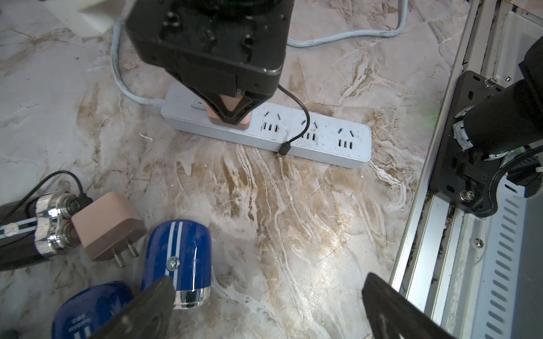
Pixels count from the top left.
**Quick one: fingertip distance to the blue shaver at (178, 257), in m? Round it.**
0.10

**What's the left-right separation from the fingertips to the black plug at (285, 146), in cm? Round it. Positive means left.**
-2

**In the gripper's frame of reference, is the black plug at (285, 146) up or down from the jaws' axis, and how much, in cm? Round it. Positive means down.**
-2

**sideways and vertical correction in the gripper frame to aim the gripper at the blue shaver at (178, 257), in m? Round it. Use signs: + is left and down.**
(0.08, 0.04)

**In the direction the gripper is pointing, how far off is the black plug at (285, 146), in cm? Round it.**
13

